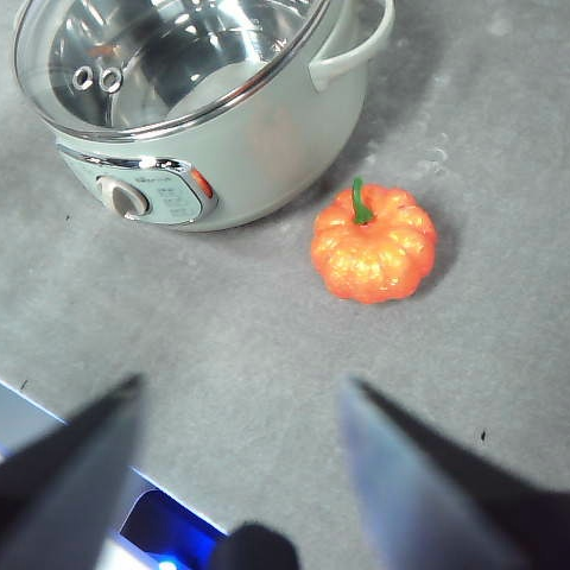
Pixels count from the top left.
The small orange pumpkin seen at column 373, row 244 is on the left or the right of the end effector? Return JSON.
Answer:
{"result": "right"}
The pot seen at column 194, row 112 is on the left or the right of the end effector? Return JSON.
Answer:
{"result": "left"}
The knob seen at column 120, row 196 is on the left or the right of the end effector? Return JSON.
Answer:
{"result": "left"}
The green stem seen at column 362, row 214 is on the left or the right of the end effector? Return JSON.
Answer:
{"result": "right"}
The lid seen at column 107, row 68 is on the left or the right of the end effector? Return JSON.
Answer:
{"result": "left"}
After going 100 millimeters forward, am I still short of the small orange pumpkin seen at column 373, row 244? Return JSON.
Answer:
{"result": true}
